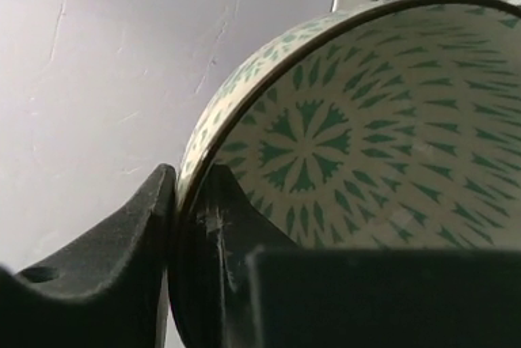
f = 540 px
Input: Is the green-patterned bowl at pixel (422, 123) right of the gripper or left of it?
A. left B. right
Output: B
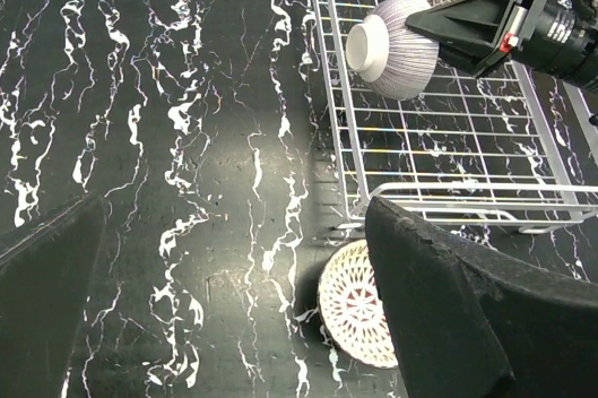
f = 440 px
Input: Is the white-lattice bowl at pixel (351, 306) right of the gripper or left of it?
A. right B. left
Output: A
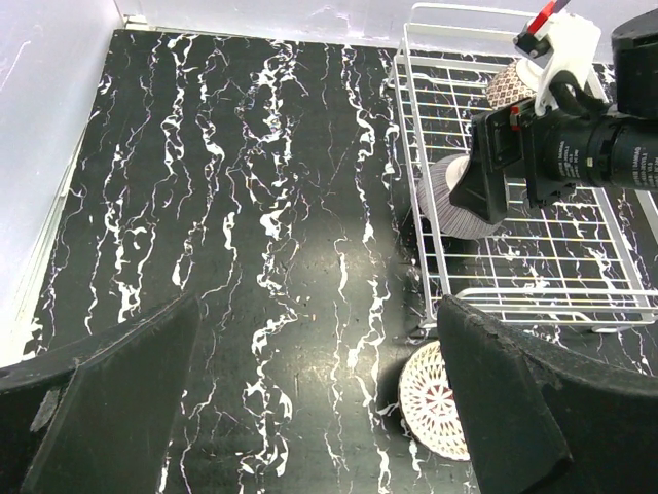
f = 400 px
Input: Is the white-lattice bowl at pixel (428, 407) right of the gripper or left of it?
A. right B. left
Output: A
